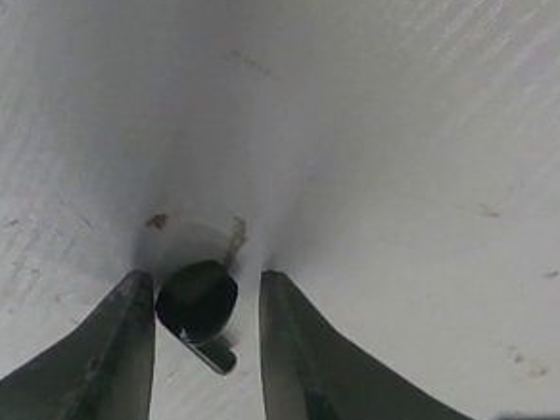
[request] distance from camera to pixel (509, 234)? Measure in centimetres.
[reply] Approx. 15.6 centimetres.
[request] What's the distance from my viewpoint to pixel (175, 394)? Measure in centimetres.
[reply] Approx. 17.4 centimetres.
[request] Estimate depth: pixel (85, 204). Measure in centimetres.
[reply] Approx. 13.4 centimetres.
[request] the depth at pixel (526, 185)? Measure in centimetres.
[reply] Approx. 14.8 centimetres.
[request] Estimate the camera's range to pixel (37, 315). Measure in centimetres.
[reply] Approx. 15.0 centimetres.
